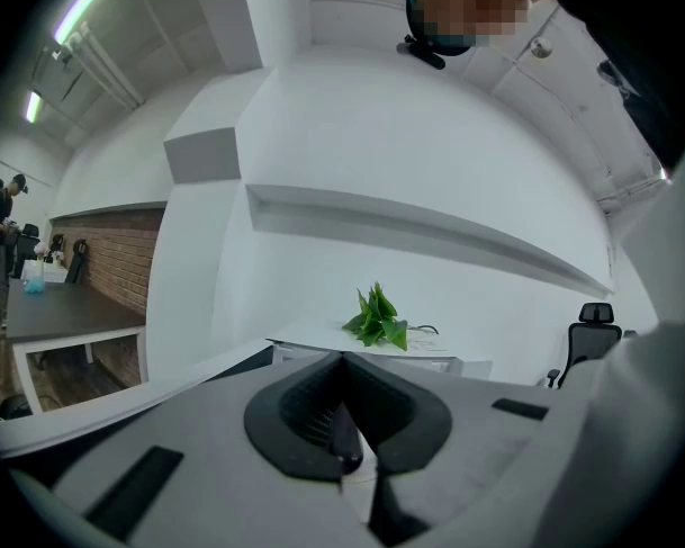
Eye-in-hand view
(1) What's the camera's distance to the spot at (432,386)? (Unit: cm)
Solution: Close to 6.3 cm.
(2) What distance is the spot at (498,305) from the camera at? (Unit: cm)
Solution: 77.4 cm.
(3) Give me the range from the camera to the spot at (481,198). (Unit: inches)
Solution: Maybe 25.1 in.
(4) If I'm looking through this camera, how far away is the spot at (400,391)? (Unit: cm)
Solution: It's about 6.2 cm away.
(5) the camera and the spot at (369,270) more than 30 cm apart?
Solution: yes
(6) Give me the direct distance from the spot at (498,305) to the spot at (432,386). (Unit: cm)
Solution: About 113.1 cm apart.
